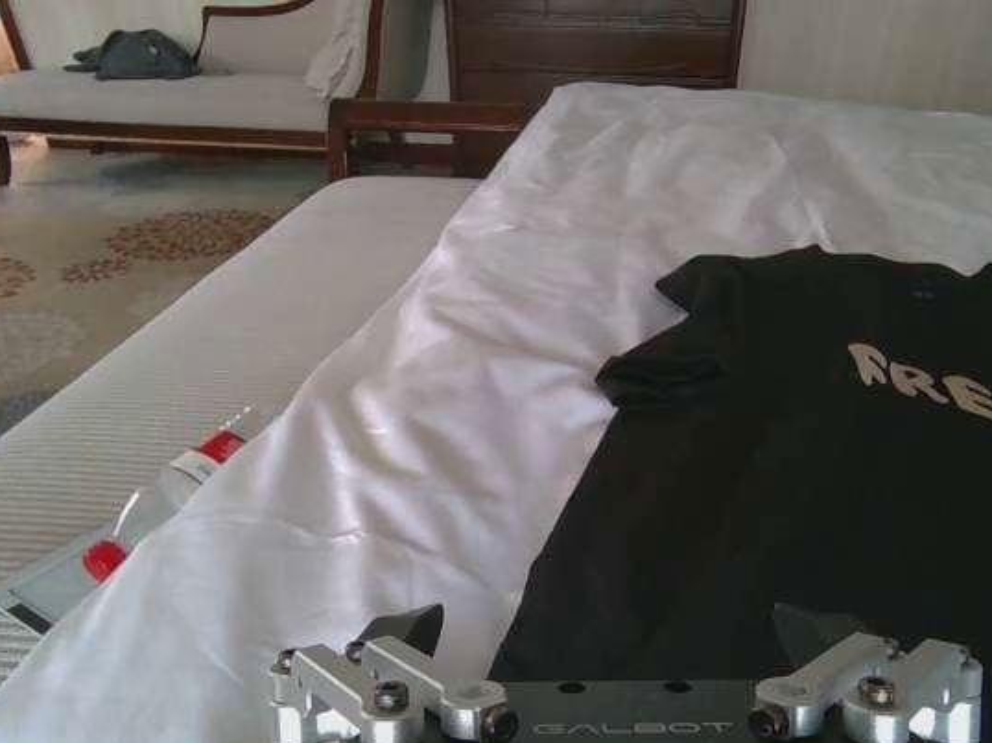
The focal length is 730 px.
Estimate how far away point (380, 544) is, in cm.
34.9
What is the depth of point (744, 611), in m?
0.32
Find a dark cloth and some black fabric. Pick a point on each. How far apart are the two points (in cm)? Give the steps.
Dark cloth: pixel (131, 54), depth ≈ 301.5 cm
Black fabric: pixel (758, 478), depth ≈ 38.5 cm
Gap across the image ≈ 255.8 cm
Depth gap = 301.5 - 38.5 = 263.0 cm
Total distance = sqrt(gap across the image^2 + depth gap^2) = sqrt(255.8^2 + 263.0^2) = 366.9 cm
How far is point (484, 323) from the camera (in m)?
0.57
